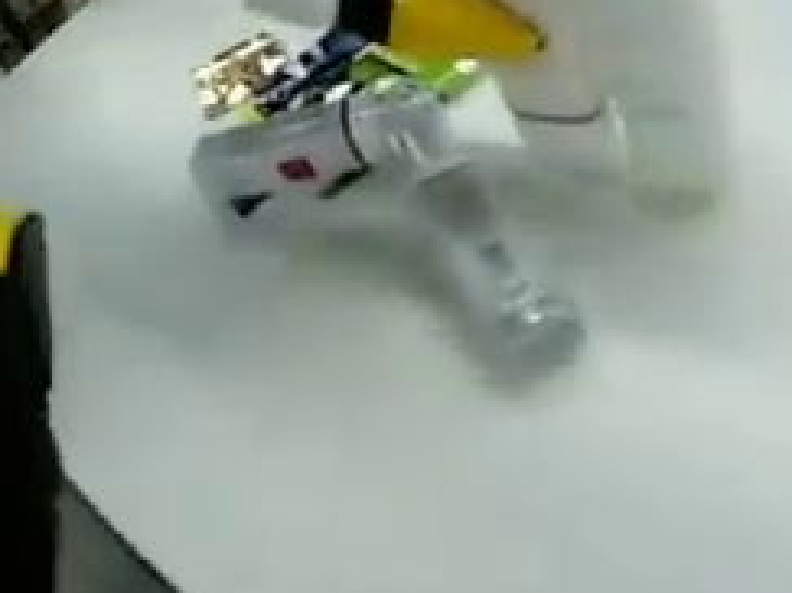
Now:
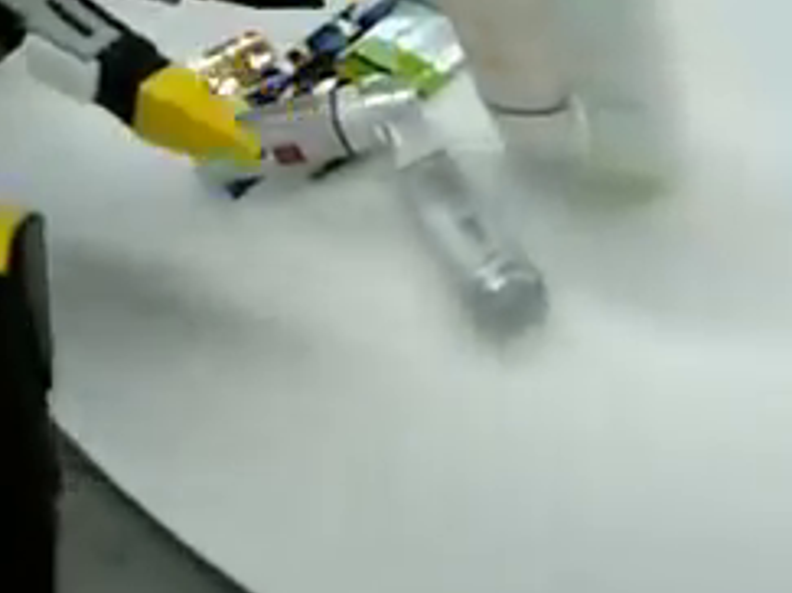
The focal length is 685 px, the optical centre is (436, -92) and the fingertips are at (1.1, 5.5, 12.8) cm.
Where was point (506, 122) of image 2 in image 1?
[535, 131]
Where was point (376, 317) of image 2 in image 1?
[393, 353]
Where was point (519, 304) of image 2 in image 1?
[552, 341]
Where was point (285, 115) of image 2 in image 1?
[295, 125]
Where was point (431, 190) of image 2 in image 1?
[453, 210]
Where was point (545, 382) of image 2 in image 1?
[579, 425]
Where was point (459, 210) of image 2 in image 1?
[483, 233]
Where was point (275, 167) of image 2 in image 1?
[284, 184]
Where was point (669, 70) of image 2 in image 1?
[714, 69]
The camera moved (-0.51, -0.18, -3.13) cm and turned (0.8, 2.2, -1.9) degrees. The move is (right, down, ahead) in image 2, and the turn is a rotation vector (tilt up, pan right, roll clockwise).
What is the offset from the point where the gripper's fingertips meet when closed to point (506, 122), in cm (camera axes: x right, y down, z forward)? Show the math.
Same point in image 1: (535, 131)
Lens distortion: small
Corrected for the turn = (535, 131) rotated by (-0.8, -2.2, 1.9) degrees = (501, 143)
Shift in y = 143 - 122 = 21 px
Pixels from centre = 143 - (-92) = 235 px
Depth = (focal length · move down - pixels from centre · move ahead) / shift = (685 · (-0.18) - 235 · (-3.13)) / 21 = (-123.3 - (-735.55)) / 21 = 612.25 / 21 = 29.2 cm
Right of the camera ≈ 3.1 cm
Down from the camera ≈ 9.5 cm
Offset = (right, down, depth) - fingertips = (3.1, 9.5, 29.2) - (1.1, 5.5, 12.8) = (2.0, 4.0, 16.4) cm
Between the fingers? no
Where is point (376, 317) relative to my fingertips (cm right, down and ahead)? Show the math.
Same point in image 1: (393, 353)
Lens distortion: too large to triangulate
Depth ≈ 23.7 cm
Right of the camera ≈ -2.4 cm
Down from the camera ≈ 16.3 cm
Offset = (right, down, depth) - fingertips = (-2.4, 16.3, 23.7) - (1.1, 5.5, 12.8) = (-3.5, 10.8, 10.9) cm
Between the fingers? no
